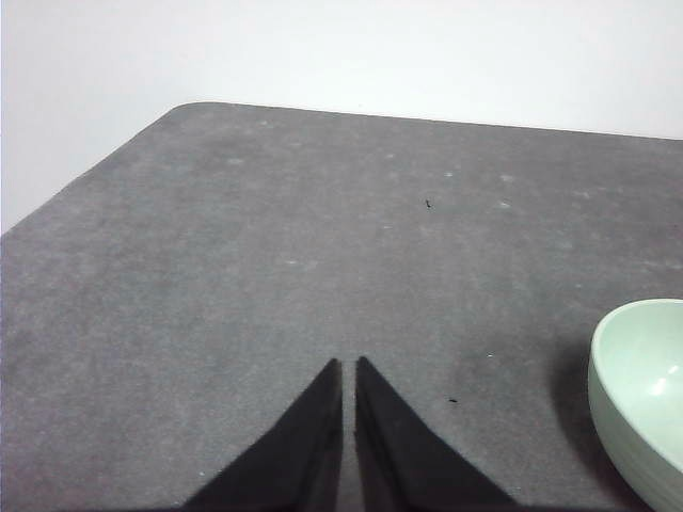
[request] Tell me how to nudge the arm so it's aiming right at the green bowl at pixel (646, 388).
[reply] 0.162m to the right, 0.091m down
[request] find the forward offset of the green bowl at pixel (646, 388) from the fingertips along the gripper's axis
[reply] About 0.120m
